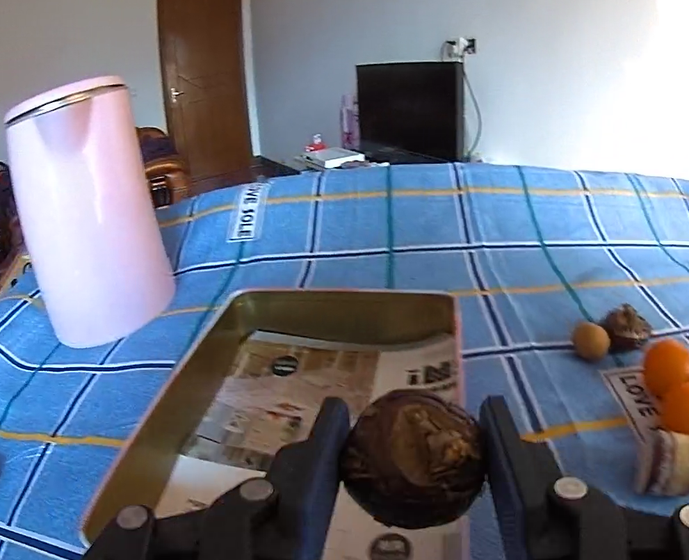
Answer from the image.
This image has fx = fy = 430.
> Find the distance between pixel (288, 279) and pixel (615, 282). Give it in millimeters. Number only.
305
> hey which is further back, pixel (393, 134) or pixel (615, 282)
pixel (393, 134)
> Which object, pixel (569, 544) or pixel (245, 24), has more distance to the camera?
pixel (245, 24)
> Compute the norm of the vector from pixel (628, 106) to pixel (393, 134). Give it in millimeters. Number only.
1127
> Which is nearer to us in this shot, pixel (288, 279) or pixel (628, 106)?
pixel (288, 279)
> How much is the distance from pixel (245, 24) to pixel (569, 544)? Give it in millimeters. Number only.
4731
> What is the distance between the camera and pixel (391, 79)? Give it in millimeters. Number only.
1835
